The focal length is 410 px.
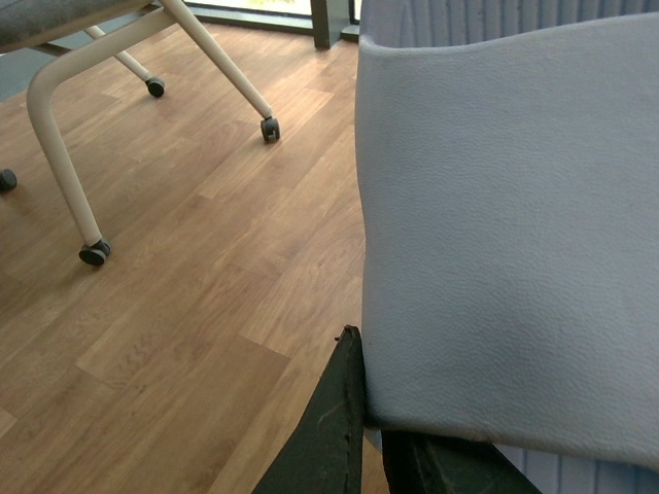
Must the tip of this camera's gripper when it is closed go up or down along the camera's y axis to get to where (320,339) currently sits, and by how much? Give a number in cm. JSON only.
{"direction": "down", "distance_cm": 11.5}

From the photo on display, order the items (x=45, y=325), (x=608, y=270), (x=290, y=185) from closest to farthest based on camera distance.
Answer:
(x=608, y=270), (x=45, y=325), (x=290, y=185)

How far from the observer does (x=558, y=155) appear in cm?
6.7

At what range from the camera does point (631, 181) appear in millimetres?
63

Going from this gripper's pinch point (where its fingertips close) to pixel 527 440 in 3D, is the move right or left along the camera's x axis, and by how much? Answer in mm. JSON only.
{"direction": "right", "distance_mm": 20}

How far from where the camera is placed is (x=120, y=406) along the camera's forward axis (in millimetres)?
607

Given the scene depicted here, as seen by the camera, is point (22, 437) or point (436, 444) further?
point (22, 437)

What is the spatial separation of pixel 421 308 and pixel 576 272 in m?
0.024

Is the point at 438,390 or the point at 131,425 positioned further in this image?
the point at 131,425

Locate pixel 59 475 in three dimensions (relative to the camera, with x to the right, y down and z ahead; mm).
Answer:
(-364, 302, 549)

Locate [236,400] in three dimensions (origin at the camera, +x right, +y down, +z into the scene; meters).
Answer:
(-0.134, 0.216, 0.595)

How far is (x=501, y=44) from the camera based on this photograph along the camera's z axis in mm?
74

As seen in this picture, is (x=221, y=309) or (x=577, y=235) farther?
(x=221, y=309)

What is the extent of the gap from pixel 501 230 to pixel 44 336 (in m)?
0.837

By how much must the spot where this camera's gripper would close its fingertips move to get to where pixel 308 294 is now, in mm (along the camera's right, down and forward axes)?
(-44, 51, 605)

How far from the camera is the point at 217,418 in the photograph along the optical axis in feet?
1.903

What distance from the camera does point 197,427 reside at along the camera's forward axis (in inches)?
22.62

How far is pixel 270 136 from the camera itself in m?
1.054

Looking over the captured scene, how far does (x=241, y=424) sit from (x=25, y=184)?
2.959 feet

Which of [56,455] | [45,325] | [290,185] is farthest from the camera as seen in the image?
[290,185]

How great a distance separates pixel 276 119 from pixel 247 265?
462mm

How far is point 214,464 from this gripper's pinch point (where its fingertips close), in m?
0.533

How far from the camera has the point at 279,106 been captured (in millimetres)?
1186

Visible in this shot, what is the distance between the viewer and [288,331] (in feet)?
2.171

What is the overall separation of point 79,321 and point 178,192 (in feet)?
1.158

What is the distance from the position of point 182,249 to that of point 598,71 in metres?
0.816

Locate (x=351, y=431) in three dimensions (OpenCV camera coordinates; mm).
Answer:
(4, 28, 64)
